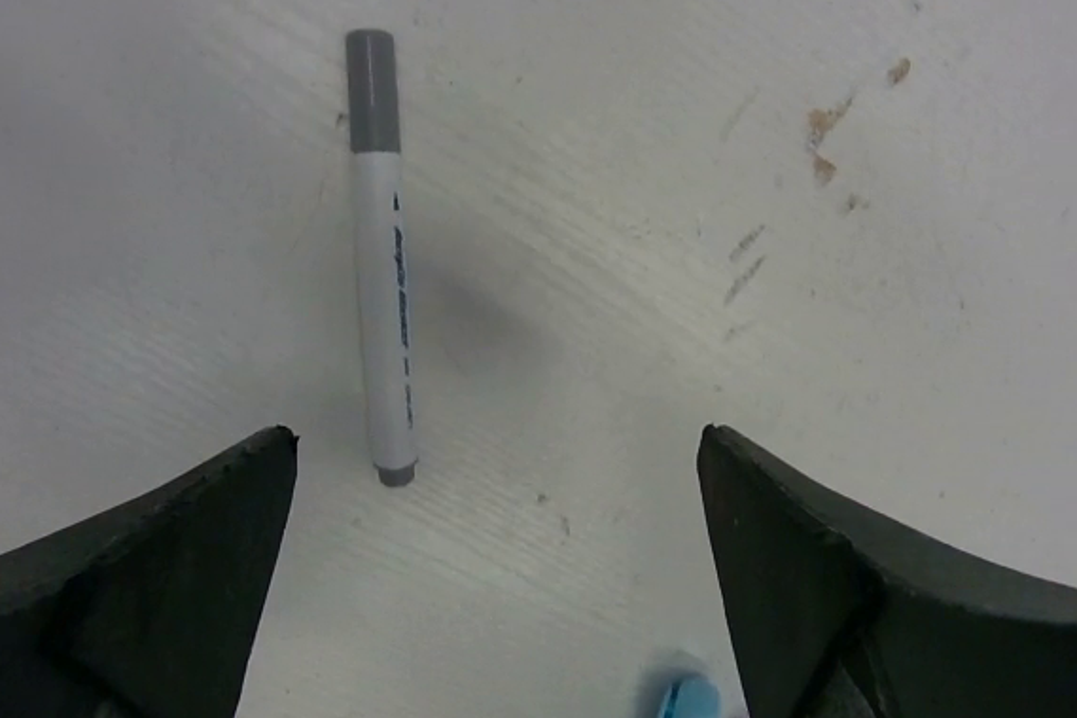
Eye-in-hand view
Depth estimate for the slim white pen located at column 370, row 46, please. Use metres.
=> 0.189 metres.
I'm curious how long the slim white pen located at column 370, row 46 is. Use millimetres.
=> 124 millimetres.
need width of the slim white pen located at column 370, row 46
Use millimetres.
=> 13 millimetres.
